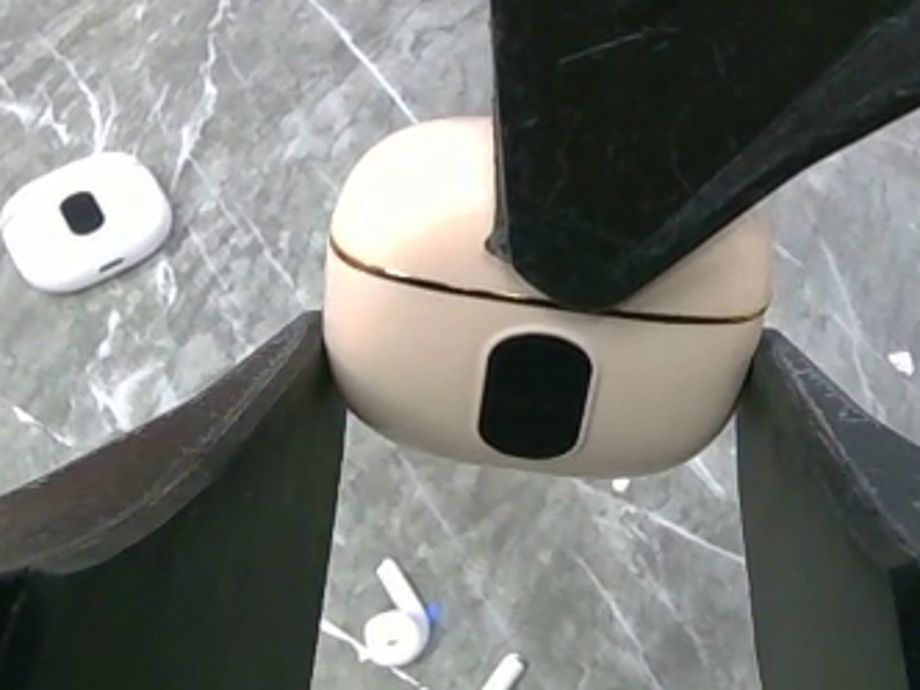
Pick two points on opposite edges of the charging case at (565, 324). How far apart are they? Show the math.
Physical span ≈ 5.1 cm
Edge pixels: (330, 240), (739, 387)
Span in pixels = sqrt((739 - 330)^2 + (387 - 240)^2) = 435 px
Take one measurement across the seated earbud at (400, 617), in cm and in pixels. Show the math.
Physical span ≈ 2.4 cm
Edge pixels: (389, 665), (409, 581)
Span in pixels = sqrt((409 - 389)^2 + (665 - 581)^2) = 86 px
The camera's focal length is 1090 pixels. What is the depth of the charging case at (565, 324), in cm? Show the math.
Depth = focal length * physical span / span in pixels = 1090 * 5.1 / 435 = 12.8 cm
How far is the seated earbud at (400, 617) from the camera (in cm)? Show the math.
Depth = focal length * physical span / span in pixels = 1090 * 2.4 / 86 = 30.4 cm
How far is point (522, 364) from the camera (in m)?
0.124
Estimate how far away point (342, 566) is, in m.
0.327
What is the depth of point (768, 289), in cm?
12.7
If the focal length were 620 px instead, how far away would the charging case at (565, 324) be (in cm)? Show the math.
Depth = focal length * physical span / span in pixels = 620 * 5.1 / 435 = 7.3 cm
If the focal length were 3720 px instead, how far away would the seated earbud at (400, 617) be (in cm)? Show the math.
Depth = focal length * physical span / span in pixels = 3720 * 2.4 / 86 = 103.8 cm
